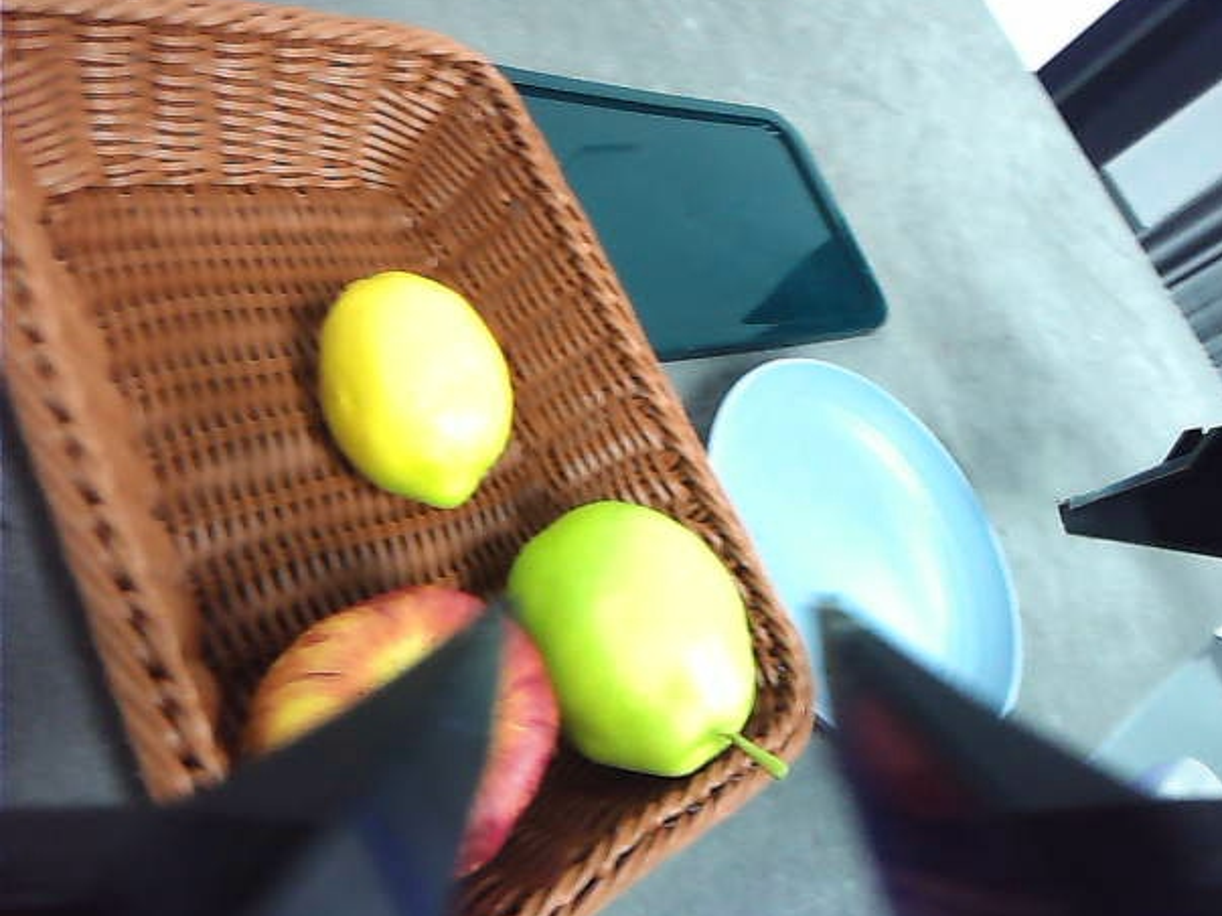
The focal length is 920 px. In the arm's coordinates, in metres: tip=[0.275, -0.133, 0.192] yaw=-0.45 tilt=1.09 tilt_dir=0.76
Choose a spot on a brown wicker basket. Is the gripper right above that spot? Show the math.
Brown wicker basket: at (217, 161)
Spot straight below the gripper: (311, 854)
Error right in the image ≈ -0.084 m
Error up in the image ≈ 0.211 m
Image right, in the arm's axes = (cos(yaw), sin(yaw)) = (cos(-0.45), sin(-0.45)) = (0.900, -0.435)
Image up, in the arm's axes = (-sin(yaw), cos(yaw)) = (0.435, 0.900)
Move = error right × image right + error up × image up = -0.084 × (0.900, -0.435) + 0.211 × (0.435, 0.900) = (0.016, 0.226) m
Goal = tip + move = (0.275, -0.133) + (0.016, 0.226) = (0.291, 0.093) m
Distance to move = √(0.016² + 0.226²) = 0.227 m
Lined up (within 0.02 m)? 0.227 ≥ 0.02, so no
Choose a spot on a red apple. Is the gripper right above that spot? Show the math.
Red apple: at (349, 653)
Spot straight below the gripper: (311, 854)
Error right in the image ≈ -0.018 m (measured parallel to the ground, though from here the point appears right of the landing spot)
Error up in the image ≈ 0.028 m
Image right, in the arm's axes = (cos(yaw), sin(yaw)) = (cos(-0.45), sin(-0.45)) = (0.900, -0.435)
Image up, in the arm's axes = (-sin(yaw), cos(yaw)) = (0.435, 0.900)
Move = error right × image right + error up × image up = -0.018 × (0.900, -0.435) + 0.028 × (0.435, 0.900) = (-0.004, 0.033) m
Goal = tip + move = (0.275, -0.133) + (-0.004, 0.033) = (0.271, -0.100) m
Distance to move = √((-0.004)² + 0.033²) = 0.033 m
Lined up (within 0.02 m)? 0.033 ≥ 0.02, so no
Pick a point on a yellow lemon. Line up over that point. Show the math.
Yellow lemon: at (416, 394)
Spot straight below the gripper: (311, 854)
Error right in the image ≈ -0.011 m (measured parallel to the ground, though from here the point appears right of the landing spot)
Error up in the image ≈ 0.116 m
Image right, in the arm's axes = (cos(yaw), sin(yaw)) = (cos(-0.45), sin(-0.45)) = (0.900, -0.435)
Image up, in the arm's axes = (-sin(yaw), cos(yaw)) = (0.435, 0.900)
Move = error right × image right + error up × image up = -0.011 × (0.900, -0.435) + 0.116 × (0.435, 0.900) = (0.041, 0.109) m
Goal = tip + move = (0.275, -0.133) + (0.041, 0.109) = (0.316, -0.024) m
Distance to move = √(0.041² + 0.109²) = 0.116 m
Lined up before moving (within 0.02 m)? 0.116 ≥ 0.02, so no
